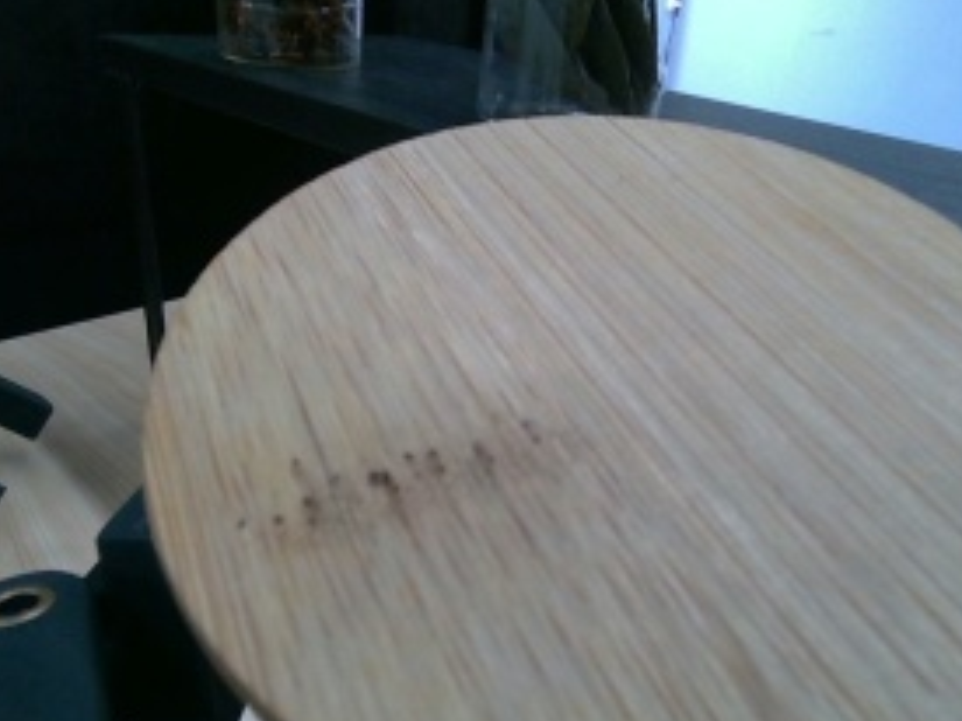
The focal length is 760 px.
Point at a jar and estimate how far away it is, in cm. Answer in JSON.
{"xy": [285, 15], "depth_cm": 31.8}
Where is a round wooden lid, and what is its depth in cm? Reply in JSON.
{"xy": [652, 491], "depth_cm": 5.6}
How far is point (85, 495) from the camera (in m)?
0.402
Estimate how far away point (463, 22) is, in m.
1.546
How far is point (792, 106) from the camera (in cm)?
169.7
